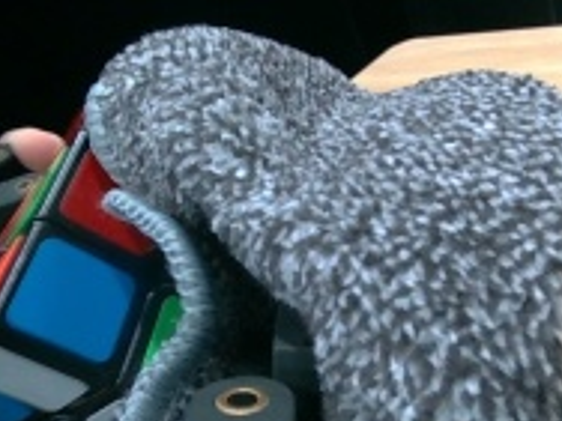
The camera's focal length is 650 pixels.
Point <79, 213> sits 143 millimetres from the camera.
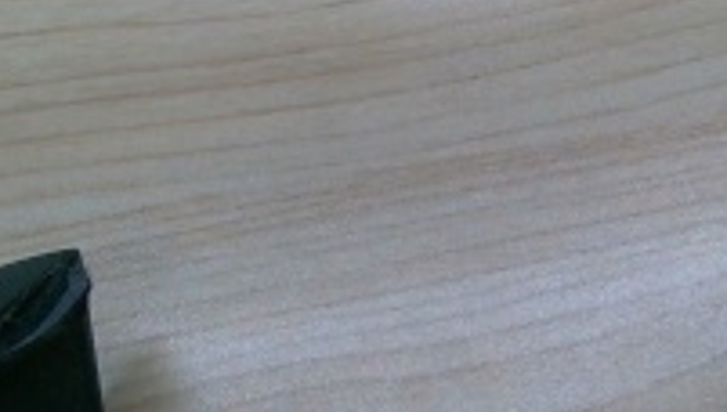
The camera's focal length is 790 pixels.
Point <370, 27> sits 127 millimetres from the camera.
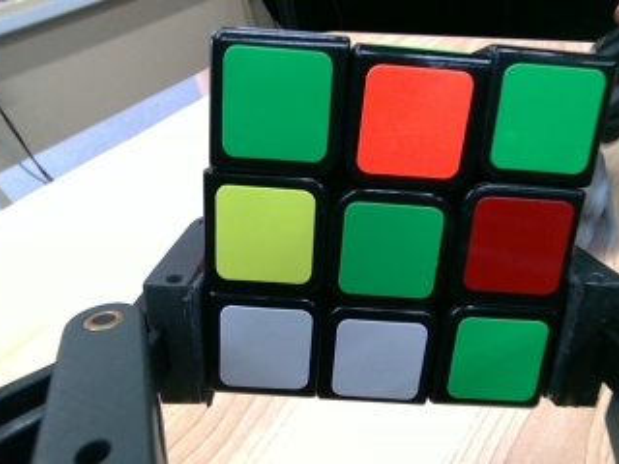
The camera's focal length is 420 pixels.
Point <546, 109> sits 68 millimetres from the camera.
